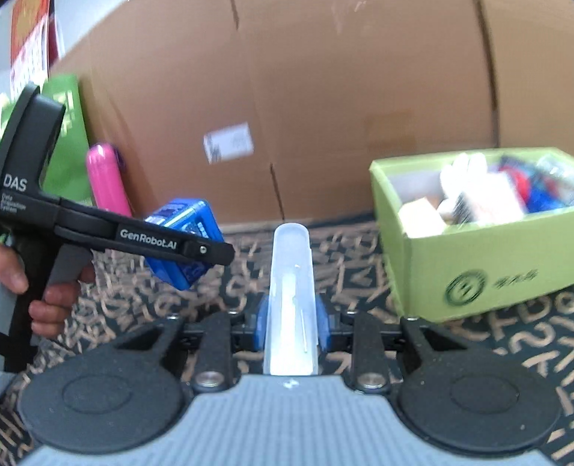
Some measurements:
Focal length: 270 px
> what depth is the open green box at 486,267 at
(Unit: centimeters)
Its depth is about 16.4 centimeters.
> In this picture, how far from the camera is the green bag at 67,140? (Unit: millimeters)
403 millimeters.
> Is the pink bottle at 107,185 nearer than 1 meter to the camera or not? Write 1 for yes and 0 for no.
1
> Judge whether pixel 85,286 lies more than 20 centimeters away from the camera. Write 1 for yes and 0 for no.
1
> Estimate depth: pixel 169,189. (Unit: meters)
Looks like 0.463 meters.
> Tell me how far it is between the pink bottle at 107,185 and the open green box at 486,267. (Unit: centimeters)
Straight line: 57.1 centimeters.
